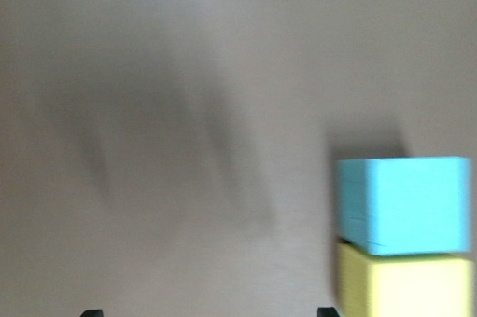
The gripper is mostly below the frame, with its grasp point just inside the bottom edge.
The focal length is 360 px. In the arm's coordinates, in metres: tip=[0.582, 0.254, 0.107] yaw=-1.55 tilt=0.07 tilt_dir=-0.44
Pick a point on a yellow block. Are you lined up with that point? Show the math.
Yellow block: pixel (408, 305)
Spot straight below the gripper: (215, 252)
Offset right in the image ≈ 0.121 m
Offset up in the image ≈ -0.023 m
Image right, in the arm's axes = (cos(yaw), sin(yaw)) = (cos(-1.55), sin(-1.55)) = (0.021, -1.000)
Image up, in the arm's axes = (-sin(yaw), cos(yaw)) = (1.000, 0.021)
Move = offset right × image right + offset up × image up = 0.121 × (0.021, -1.000) + (-0.023) × (1.000, 0.021) = (-0.020, -0.121) m
Target = tip + move = (0.582, 0.254) + (-0.020, -0.121) = (0.562, 0.133) m
Distance to move = √((-0.020)² + (-0.121)²) = 0.123 m
Lined up (within 0.02 m)? 0.123 ≥ 0.02, so no
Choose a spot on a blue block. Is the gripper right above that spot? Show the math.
Blue block: pixel (399, 205)
Spot straight below the gripper: (215, 252)
Offset right in the image ≈ 0.114 m
Offset up in the image ≈ 0.041 m
Image right, in the arm's axes = (cos(yaw), sin(yaw)) = (cos(-1.55), sin(-1.55)) = (0.021, -1.000)
Image up, in the arm's axes = (-sin(yaw), cos(yaw)) = (1.000, 0.021)
Move = offset right × image right + offset up × image up = 0.114 × (0.021, -1.000) + 0.041 × (1.000, 0.021) = (0.043, -0.113) m
Target = tip + move = (0.582, 0.254) + (0.043, -0.113) = (0.625, 0.141) m
Distance to move = √(0.043² + (-0.113)²) = 0.121 m
Lined up (within 0.02 m)? 0.121 ≥ 0.02, so no
